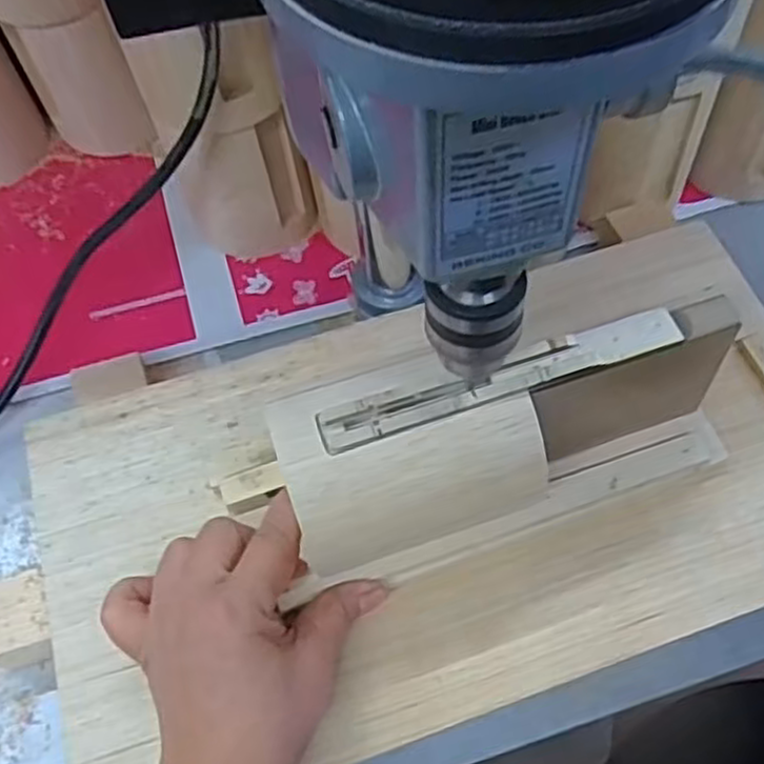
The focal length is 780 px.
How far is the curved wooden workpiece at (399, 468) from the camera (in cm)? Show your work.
Endpoints: (289, 495), (537, 418)
Real size ≈ 10.1 cm
Size in pixels = √((537 - 289)² + (495 - 418)²) = 260 px
Depth = focal length × real size / size in pixels = 780 × 10.1 / 260 = 30.3 cm
